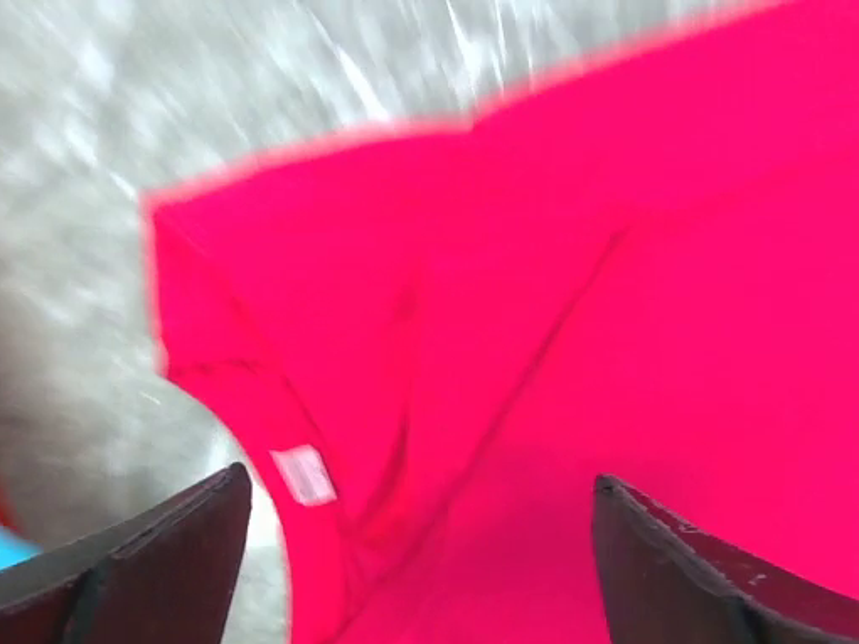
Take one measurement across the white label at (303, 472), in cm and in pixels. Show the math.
Actual size ≈ 2.7 cm
Edges: (294, 449), (316, 504)
Size in the image = √((316 - 294)² + (504 - 449)²) = 59 px
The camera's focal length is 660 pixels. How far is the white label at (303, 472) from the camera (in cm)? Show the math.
Distance = focal length · actual size / size in the image = 660 · 2.7 / 59 = 30.2 cm
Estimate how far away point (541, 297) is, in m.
0.325
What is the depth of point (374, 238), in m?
0.323
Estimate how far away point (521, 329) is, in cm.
32.3
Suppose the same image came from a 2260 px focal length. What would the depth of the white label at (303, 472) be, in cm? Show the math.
Distance = focal length · actual size / size in the image = 2260 · 2.7 / 59 = 103.4 cm
